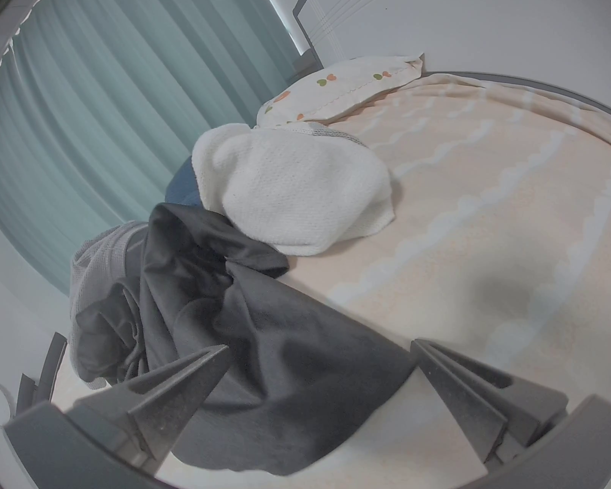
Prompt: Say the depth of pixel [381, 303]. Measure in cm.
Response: 10.7 cm.

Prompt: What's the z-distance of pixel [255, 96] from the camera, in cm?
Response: 104.5 cm.

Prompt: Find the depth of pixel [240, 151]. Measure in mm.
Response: 124 mm.

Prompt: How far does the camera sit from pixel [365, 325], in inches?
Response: 3.8 in.

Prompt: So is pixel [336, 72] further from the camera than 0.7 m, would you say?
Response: No.

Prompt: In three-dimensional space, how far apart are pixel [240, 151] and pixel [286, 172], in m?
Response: 0.036 m.

